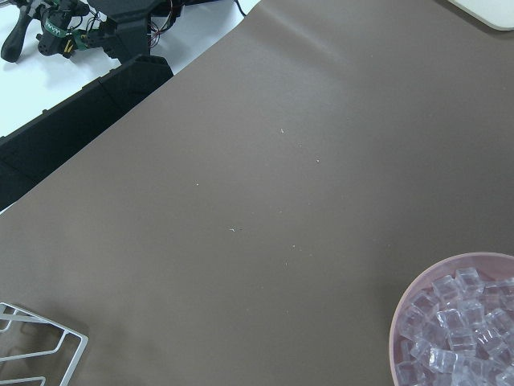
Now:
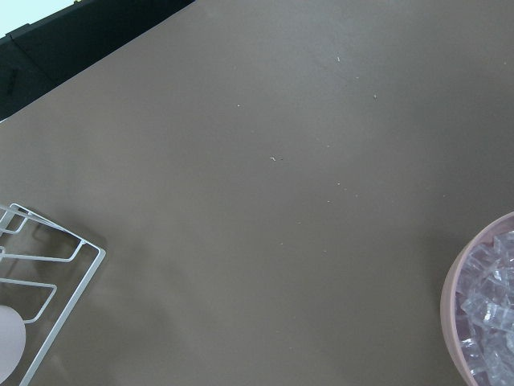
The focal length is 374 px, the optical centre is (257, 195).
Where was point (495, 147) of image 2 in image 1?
[430, 194]
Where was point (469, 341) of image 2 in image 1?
[419, 385]
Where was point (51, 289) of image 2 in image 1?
[40, 380]
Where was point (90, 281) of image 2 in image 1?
[76, 368]
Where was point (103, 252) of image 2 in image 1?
[85, 338]
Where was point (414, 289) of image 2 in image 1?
[372, 337]
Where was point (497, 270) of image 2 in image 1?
[439, 313]
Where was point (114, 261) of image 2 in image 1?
[96, 346]
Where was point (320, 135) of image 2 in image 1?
[272, 202]
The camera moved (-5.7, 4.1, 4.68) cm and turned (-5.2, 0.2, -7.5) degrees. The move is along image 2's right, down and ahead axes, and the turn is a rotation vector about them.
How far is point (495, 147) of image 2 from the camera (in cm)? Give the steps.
Match in image 1: (430, 194)
Lens distortion: small
Corrected for the turn = (430, 194) rotated by (5.2, -0.2, 7.5) degrees = (430, 183)
Parallax in x = 430 - 495 = -65 px
Pixels from centre = 430 - 257 = 173 px
Depth = (focal length * move right - pixels from centre * move ahead) / parallax = (374 * (-5.7) - 173 * 4.68) / (-65) = (-2131.8 - 809.64) / (-65) = -2941.44 / (-65) = 45.3 cm
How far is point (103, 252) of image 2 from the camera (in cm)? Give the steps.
Match in image 1: (85, 338)
Lens distortion: small
Corrected for the turn = (85, 338) rotated by (5.2, -0.2, 7.5) degrees = (74, 278)
Parallax in x = 74 - 103 = -29 px
Pixels from centre = 74 - 257 = -183 px
Depth = (focal length * move right - pixels from centre * move ahead) / parallax = (374 * (-5.7) - (-183) * 4.68) / (-29) = (-2131.8 - (-856.44)) / (-29) = -1275.36 / (-29) = 44.0 cm
